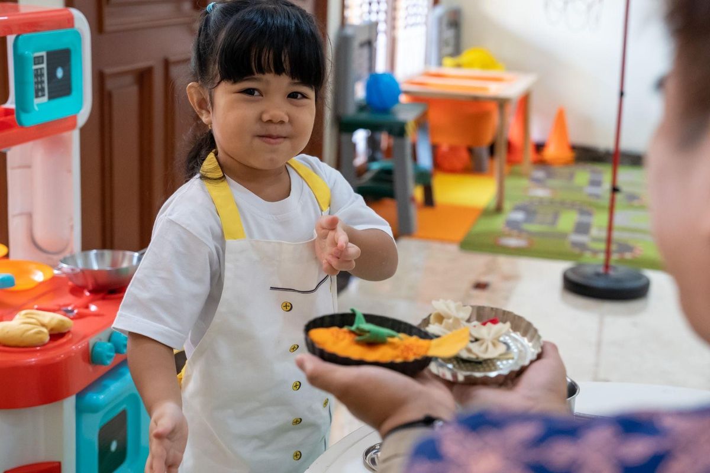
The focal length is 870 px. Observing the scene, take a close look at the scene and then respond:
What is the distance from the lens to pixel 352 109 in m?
4.17

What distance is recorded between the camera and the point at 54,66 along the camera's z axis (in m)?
1.58

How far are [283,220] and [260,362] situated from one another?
0.66 feet

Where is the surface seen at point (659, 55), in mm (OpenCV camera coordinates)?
(191, -114, 542)

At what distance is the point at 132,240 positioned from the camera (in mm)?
2629

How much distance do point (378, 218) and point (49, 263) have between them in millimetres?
776

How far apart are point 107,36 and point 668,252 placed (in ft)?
6.94

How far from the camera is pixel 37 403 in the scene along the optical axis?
1.36 metres

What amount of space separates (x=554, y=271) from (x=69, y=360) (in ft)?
9.28

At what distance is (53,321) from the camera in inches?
55.0

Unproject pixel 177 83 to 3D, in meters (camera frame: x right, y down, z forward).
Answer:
(-0.28, -0.24, 1.35)

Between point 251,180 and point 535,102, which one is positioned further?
point 535,102

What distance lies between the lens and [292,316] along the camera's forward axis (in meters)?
1.21

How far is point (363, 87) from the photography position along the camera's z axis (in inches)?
187

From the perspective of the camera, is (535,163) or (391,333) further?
(535,163)

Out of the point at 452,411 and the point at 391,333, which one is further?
the point at 391,333

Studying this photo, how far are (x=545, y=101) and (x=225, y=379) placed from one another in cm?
546

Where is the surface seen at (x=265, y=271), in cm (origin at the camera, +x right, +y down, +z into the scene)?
(-12, 5, 118)

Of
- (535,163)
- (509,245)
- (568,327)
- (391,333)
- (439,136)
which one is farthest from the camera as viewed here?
(535,163)

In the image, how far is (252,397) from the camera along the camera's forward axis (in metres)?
1.18

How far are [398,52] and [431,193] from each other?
119cm

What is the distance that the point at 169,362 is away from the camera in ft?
3.56

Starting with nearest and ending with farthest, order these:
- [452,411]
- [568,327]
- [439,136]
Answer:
[452,411], [568,327], [439,136]
